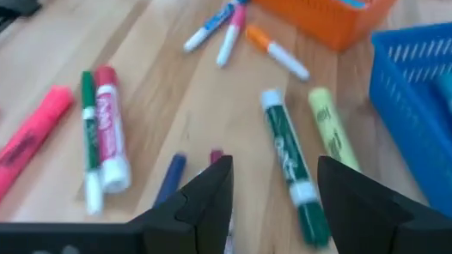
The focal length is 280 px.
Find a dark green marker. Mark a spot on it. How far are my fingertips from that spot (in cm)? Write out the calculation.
Where the fingertips would meet: pixel (277, 165), depth ~ 10.9 cm
Dark green marker: pixel (290, 163), depth ~ 19.3 cm
Forward = object depth - fingertip depth = 19.3 - 10.9 = 8.4 cm
Right of the fingertips ~ 1.8 cm
Down from the fingertips ~ 1.3 cm
Straight-line distance = sqrt(forward**2 + right**2 + down**2) = sqrt(8.4**2 + 1.8**2 + 1.3**2) = 8.7 cm
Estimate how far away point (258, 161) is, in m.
0.209
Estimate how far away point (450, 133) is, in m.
0.217
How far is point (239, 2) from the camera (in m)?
0.313
